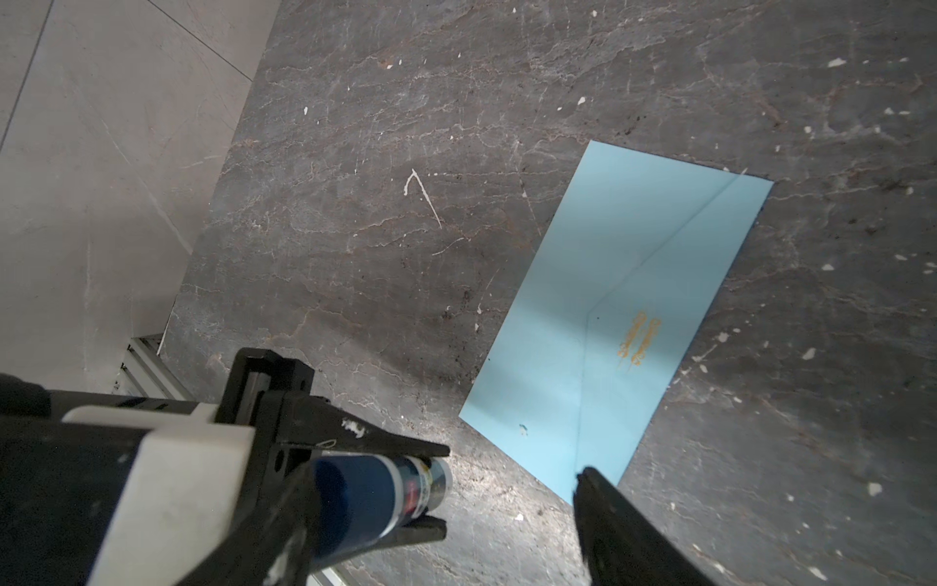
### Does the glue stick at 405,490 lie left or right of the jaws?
left

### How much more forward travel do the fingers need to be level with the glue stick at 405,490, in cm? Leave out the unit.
1.7

